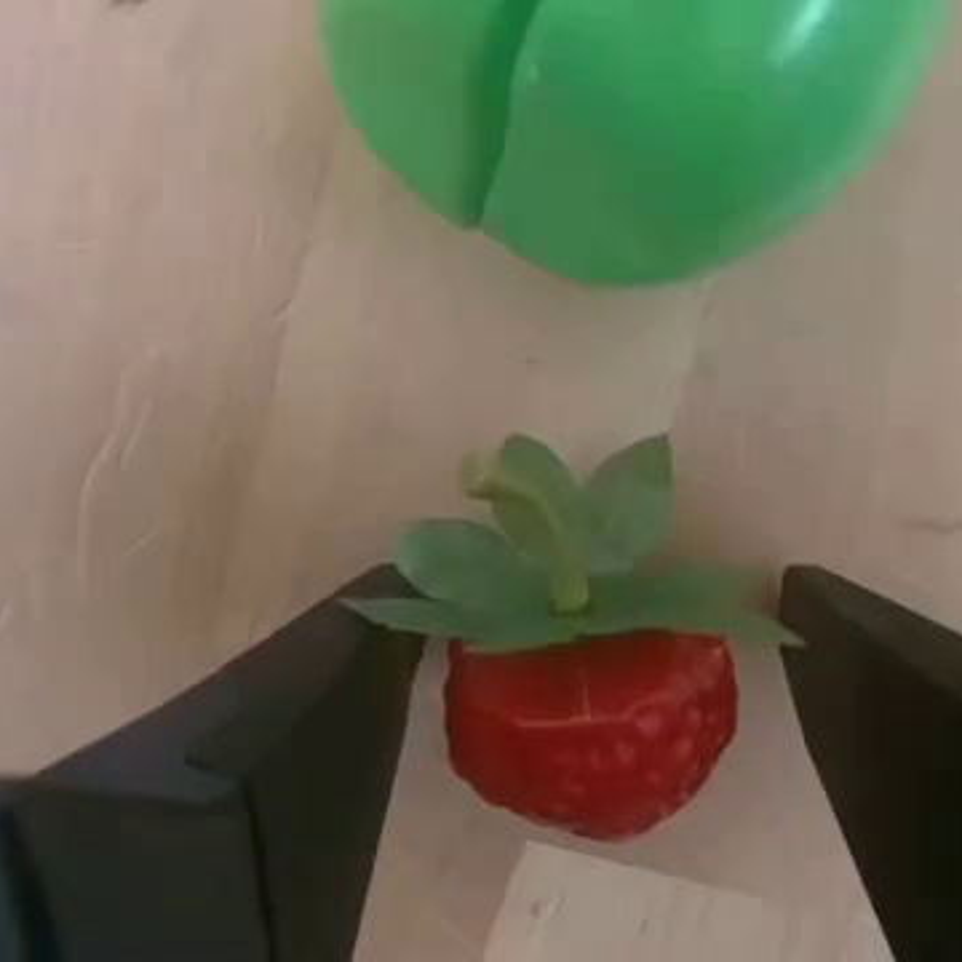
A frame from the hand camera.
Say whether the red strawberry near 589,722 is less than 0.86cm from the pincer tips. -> no
